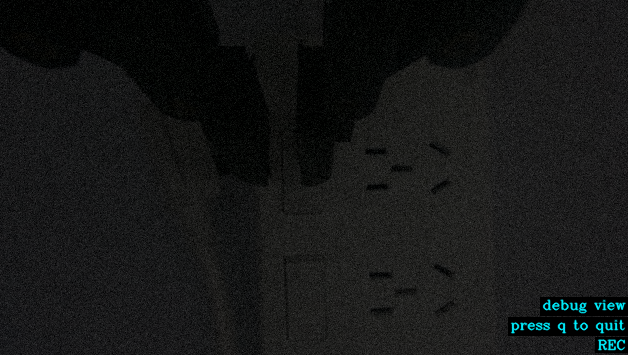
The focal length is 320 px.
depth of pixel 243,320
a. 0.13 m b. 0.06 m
a
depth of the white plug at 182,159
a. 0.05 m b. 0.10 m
b
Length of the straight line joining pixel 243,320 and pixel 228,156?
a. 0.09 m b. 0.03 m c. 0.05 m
a
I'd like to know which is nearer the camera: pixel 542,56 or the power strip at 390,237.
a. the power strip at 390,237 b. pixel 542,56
a
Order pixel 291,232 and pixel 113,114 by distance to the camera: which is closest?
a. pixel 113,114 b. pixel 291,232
b
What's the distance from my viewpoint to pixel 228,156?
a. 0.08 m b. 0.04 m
a
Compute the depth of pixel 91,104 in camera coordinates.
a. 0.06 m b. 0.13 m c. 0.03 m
b
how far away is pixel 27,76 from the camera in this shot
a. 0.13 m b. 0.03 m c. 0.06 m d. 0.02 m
a
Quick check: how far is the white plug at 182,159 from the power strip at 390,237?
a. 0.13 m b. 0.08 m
b
